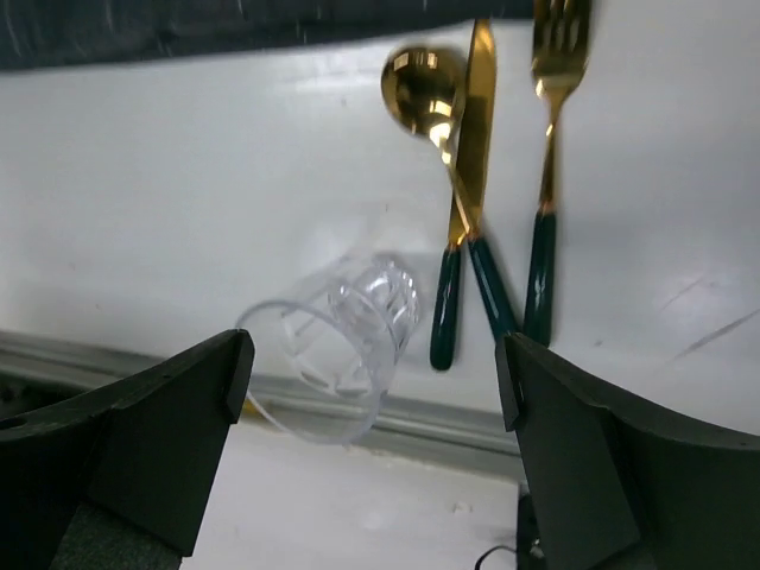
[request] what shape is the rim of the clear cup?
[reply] the rim is round.
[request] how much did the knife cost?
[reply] i can't tell the knife's price from the photo.
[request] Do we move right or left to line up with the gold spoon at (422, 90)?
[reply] Right.
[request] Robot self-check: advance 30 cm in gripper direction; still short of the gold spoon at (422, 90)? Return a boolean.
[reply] False
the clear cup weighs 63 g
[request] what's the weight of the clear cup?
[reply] 63 g
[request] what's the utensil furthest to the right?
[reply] it's a fork with a gold head and a dark green handle.
